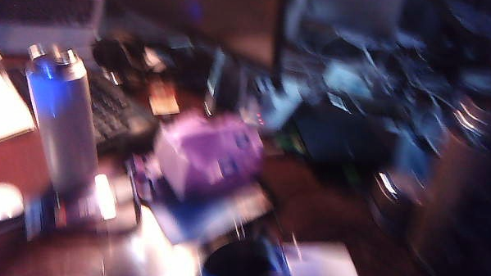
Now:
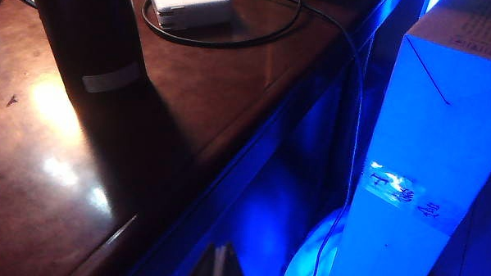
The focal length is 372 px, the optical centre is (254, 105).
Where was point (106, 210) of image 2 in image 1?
out of view
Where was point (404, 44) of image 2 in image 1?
out of view
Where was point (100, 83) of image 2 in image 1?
out of view
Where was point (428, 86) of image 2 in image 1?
out of view
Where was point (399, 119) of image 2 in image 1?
out of view
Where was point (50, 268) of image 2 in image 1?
out of view
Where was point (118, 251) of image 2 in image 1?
out of view
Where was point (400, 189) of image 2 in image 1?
out of view
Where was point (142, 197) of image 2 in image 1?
out of view
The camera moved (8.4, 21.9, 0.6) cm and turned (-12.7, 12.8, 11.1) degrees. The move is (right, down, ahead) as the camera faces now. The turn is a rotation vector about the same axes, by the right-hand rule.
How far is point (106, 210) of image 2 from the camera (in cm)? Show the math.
Same point in image 1: out of view, so can't triangulate
Estimated depth ≈ 22.1 cm
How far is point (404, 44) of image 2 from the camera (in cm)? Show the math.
Same point in image 1: out of view, so can't triangulate
Estimated depth ≈ 34.2 cm
